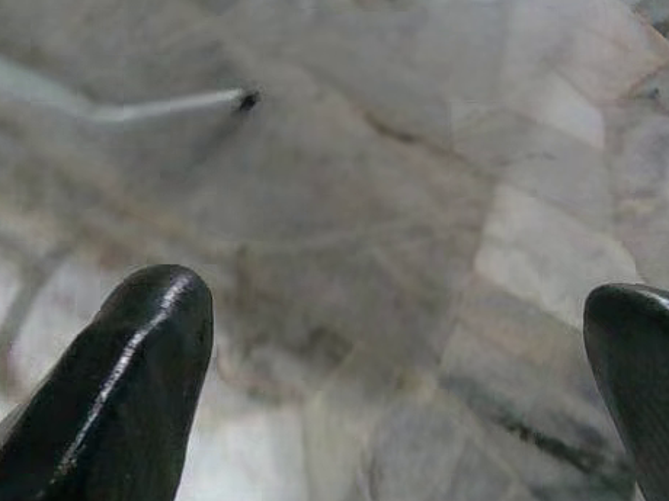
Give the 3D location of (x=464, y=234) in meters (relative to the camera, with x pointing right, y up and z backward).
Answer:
(0.175, 0.020, -0.787)

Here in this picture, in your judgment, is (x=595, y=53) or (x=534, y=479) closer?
(x=534, y=479)

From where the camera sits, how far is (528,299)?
0.751m

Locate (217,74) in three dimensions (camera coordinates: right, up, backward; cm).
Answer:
(-16.5, 24.8, -85.3)

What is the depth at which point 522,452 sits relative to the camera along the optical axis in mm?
670

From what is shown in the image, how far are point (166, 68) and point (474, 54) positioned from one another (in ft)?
1.480

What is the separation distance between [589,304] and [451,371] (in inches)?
24.86

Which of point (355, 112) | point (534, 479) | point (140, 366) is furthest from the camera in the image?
point (355, 112)

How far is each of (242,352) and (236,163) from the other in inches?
10.44

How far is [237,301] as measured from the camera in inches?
28.99

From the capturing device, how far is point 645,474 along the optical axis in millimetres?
82

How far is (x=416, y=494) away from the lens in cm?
64.7

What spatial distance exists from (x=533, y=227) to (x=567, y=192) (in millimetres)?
78

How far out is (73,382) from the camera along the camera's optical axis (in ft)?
0.215

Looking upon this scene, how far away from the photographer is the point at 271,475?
64.7cm

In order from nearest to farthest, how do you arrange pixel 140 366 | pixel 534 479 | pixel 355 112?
pixel 140 366, pixel 534 479, pixel 355 112

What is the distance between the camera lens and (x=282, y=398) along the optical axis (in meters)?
0.682

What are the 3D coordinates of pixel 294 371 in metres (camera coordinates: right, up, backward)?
(-0.046, -0.143, -0.696)

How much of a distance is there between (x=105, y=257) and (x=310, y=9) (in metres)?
0.473

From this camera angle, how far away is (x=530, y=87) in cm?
87.3

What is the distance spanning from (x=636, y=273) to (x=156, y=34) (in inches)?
29.47

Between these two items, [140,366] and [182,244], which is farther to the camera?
[182,244]
